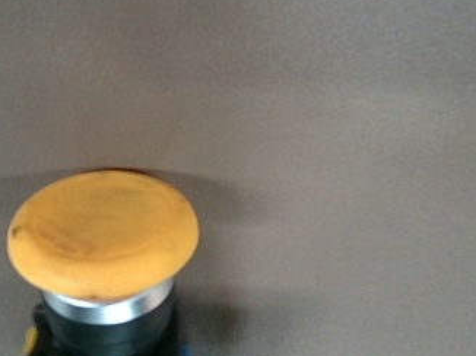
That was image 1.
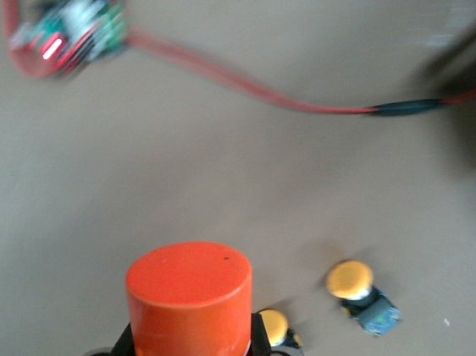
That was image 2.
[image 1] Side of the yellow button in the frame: left.
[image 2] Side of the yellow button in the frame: right.
